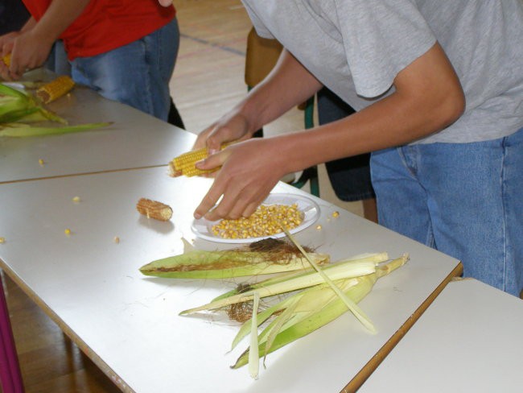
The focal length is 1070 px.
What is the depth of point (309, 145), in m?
1.377
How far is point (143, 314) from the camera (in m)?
1.264
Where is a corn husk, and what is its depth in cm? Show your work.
Pixel: (233, 262)
Edge pixels: (140, 270), (327, 255)
Apparent size = √((327 − 140)² + (270 − 255)²) = 188 px
True size ≈ 23.6 cm
Depth = focal length × true size ÷ apparent size = 1070 × 23.6 ÷ 188 = 134.3 cm
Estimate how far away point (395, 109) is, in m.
1.328
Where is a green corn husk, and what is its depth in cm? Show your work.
Pixel: (294, 282)
Edge pixels: (180, 312), (386, 258)
Apparent size = √((386 − 180)² + (312 − 258)²) = 213 px
True size ≈ 25.3 cm
Depth = focal length × true size ÷ apparent size = 1070 × 25.3 ÷ 213 = 127.1 cm
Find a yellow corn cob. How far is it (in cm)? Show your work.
Pixel: (189, 163)
Edge pixels: (170, 171), (230, 143)
Apparent size = √((230 − 170)² + (171 − 143)²) = 66 px
True size ≈ 9.8 cm
Depth = focal length × true size ÷ apparent size = 1070 × 9.8 ÷ 66 = 158.9 cm
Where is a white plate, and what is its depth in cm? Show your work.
Pixel: (271, 199)
Edge pixels: (197, 234), (318, 205)
Apparent size = √((318 − 197)² + (234 − 205)²) = 124 px
True size ≈ 17.0 cm
Depth = focal length × true size ÷ apparent size = 1070 × 17.0 ÷ 124 = 146.7 cm
